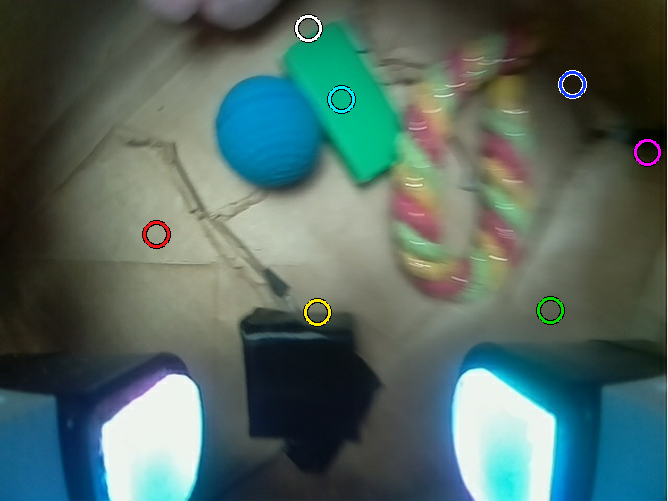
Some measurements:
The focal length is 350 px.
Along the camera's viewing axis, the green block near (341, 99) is 14.0 centimetres out.
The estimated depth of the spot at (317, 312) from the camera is 16.1 centimetres.
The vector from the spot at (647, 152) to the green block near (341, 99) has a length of 12.4 centimetres.
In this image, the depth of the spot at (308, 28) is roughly 15.0 centimetres.
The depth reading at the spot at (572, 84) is 14.1 centimetres.
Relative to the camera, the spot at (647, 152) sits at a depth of 12.2 centimetres.
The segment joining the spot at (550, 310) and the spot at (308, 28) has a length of 16.0 centimetres.
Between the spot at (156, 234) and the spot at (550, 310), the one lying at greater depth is the spot at (156, 234).
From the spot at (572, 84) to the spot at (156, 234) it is 20.0 centimetres.
